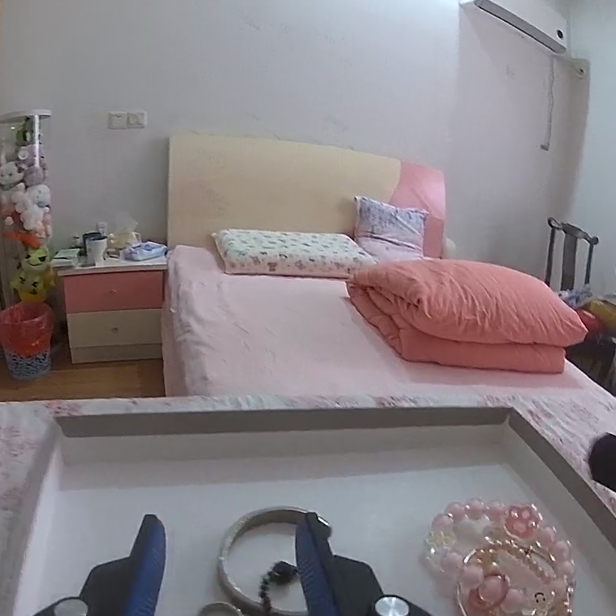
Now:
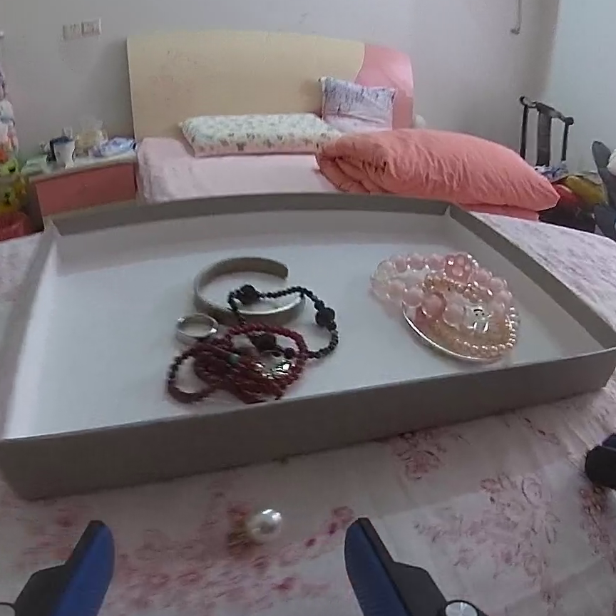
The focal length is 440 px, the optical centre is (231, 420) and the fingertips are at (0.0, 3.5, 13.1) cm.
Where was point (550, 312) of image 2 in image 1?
[606, 561]
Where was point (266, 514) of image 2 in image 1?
out of view
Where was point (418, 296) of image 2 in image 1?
[476, 577]
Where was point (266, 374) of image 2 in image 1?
out of view
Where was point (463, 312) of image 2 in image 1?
[523, 598]
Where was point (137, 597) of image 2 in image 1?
out of view
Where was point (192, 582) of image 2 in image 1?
out of view
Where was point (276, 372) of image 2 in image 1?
out of view
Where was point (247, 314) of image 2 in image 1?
[281, 612]
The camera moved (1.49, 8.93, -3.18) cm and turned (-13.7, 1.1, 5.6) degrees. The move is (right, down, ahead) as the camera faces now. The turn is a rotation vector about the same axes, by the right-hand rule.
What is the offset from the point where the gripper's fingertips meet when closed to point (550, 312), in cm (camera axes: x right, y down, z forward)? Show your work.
Match in image 1: (606, 561)
Lens distortion: too large to triangulate
Depth ≈ 23.2 cm
Right of the camera ≈ 21.5 cm
Down from the camera ≈ -7.3 cm
Offset = (right, down, depth) - fingertips = (21.5, -7.3, 23.2) - (0.0, 3.5, 13.1) = (21.5, -10.8, 10.1) cm
Is that point where the fingertips would close? no
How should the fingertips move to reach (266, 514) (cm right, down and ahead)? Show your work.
Match in image 1: out of view, so can't triangulate
Depth ≈ 14.1 cm
Right of the camera = (x - centre x) × depth / focal length = (266 - 231) × 14.1 / 440 = 1.1 cm
Down from the camera = (y - centre y) × depth / focal length = (514 - 420) × 14.1 / 440 = 3.0 cm
Offset = (right, down, depth) - fingertips = (1.1, 3.0, 14.1) - (0.0, 3.5, 13.1) = (1.1, -0.5, 1.0) cm
Is that point where the fingertips would close? maybe
